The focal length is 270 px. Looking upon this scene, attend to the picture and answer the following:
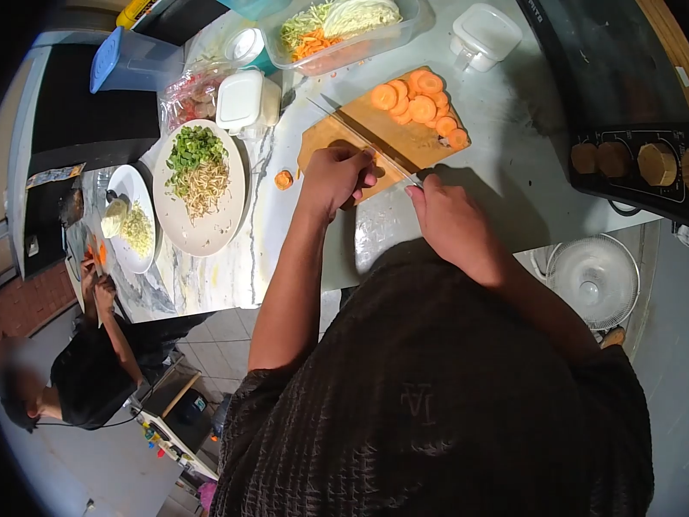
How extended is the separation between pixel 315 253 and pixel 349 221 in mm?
112

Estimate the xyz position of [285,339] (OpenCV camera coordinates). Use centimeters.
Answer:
(-6.9, 9.3, 29.0)

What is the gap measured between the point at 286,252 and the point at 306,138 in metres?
0.178

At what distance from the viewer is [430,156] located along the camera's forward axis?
1.074ft

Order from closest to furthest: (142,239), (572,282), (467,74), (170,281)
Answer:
(467,74) → (142,239) → (170,281) → (572,282)

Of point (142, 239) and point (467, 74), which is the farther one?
point (142, 239)

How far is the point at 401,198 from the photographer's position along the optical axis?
0.372 m

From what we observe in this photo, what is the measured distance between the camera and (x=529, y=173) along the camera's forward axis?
308mm

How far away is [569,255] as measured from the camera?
3.059 feet

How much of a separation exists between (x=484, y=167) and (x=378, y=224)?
17.9 centimetres

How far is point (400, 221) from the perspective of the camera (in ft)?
1.253

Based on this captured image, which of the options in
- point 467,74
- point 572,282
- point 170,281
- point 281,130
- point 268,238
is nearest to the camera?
point 467,74

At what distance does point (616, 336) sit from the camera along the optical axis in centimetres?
89.3

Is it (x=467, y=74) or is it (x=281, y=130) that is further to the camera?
(x=281, y=130)

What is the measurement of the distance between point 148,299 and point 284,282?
585 millimetres

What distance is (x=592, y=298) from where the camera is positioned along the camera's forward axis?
74.7 cm

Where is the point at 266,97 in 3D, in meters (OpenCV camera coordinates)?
(-0.129, -0.252, 0.350)

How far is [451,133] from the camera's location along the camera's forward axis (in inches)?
11.87

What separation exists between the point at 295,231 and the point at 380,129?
0.179m

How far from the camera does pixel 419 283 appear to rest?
0.949 feet

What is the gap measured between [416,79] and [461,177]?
0.155m

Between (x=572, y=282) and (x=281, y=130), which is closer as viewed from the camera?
(x=281, y=130)

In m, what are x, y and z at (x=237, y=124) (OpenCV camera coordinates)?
(-0.149, -0.180, 0.307)
